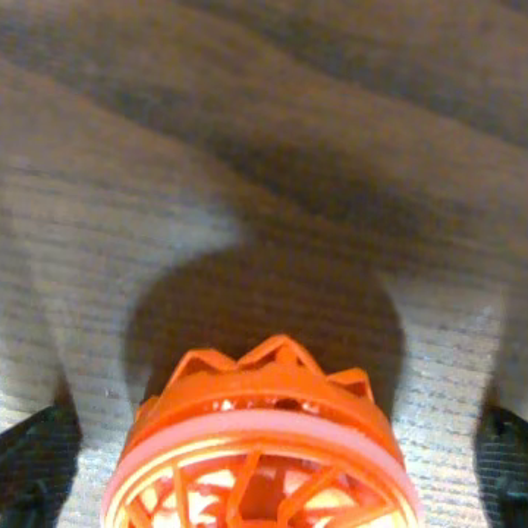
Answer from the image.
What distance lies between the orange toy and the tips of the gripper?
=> 3.1 cm
